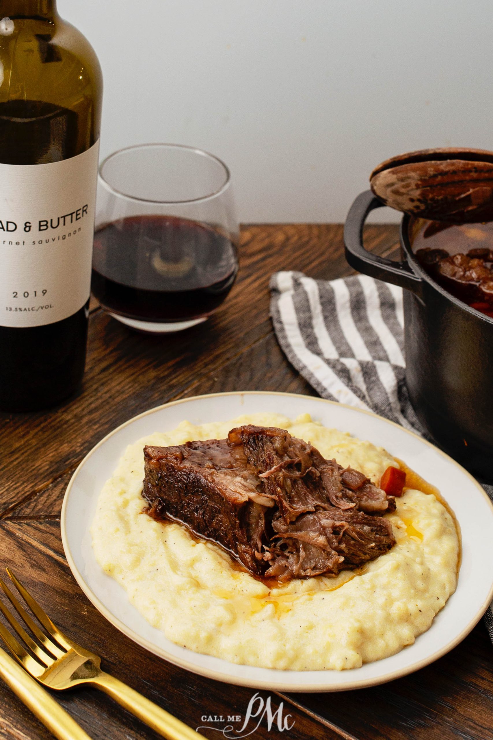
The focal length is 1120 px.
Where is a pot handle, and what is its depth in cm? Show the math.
Pixel: (367, 257)
Edge pixels: (349, 209), (420, 297)
Size in the image = √((420 - 349)² + (297 - 209)²) = 113 px
Real size ≈ 6.3 cm
Depth = focal length × real size / size in the image = 1120 × 6.3 / 113 = 62.4 cm
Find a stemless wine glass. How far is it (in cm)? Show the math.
Pixel: (164, 237)
Edge pixels: (161, 331), (167, 143)
Size in the image = √((167 - 161)² + (331 - 143)²) = 188 px
Real size ≈ 11.7 cm
Depth = focal length × real size / size in the image = 1120 × 11.7 / 188 = 69.7 cm
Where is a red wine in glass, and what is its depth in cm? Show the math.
Pixel: (163, 269)
Edge pixels: (93, 268), (236, 269)
Size in the image = √((236 - 93)² + (269 - 268)²) = 143 px
Real size ≈ 8.9 cm
Depth = focal length × real size / size in the image = 1120 × 8.9 / 143 = 69.7 cm
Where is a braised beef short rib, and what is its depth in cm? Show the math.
Pixel: (270, 502)
Edge pixels: (145, 467), (394, 540)
Size in the image = √((394 - 145)² + (540 - 467)²) = 259 px
Real size ≈ 12.8 cm
Depth = focal length × real size / size in the image = 1120 × 12.8 / 259 = 55.4 cm
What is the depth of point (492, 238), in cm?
67.4
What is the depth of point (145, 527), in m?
0.558
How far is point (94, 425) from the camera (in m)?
0.654
